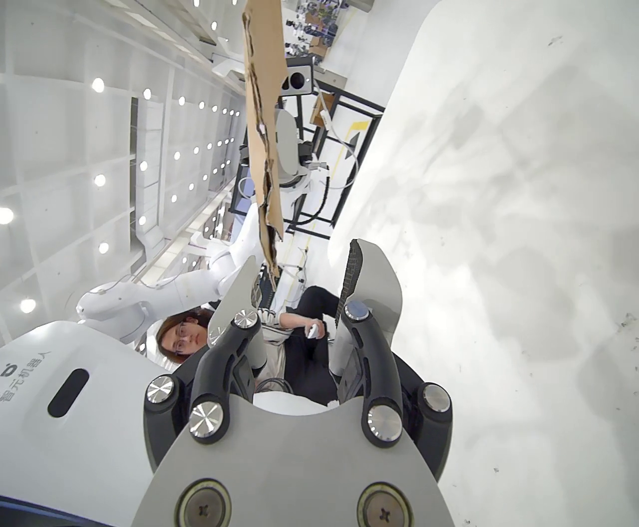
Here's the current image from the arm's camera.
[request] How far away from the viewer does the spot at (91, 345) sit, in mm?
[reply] 356 millimeters.
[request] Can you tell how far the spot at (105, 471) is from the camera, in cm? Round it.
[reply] 27 centimeters.
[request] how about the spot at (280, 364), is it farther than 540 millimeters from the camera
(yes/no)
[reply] Yes.
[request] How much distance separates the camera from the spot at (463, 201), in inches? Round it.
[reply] 11 inches.
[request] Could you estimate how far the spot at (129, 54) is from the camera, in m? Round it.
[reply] 3.11 meters.
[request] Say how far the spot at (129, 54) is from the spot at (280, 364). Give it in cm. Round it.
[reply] 454 centimeters.
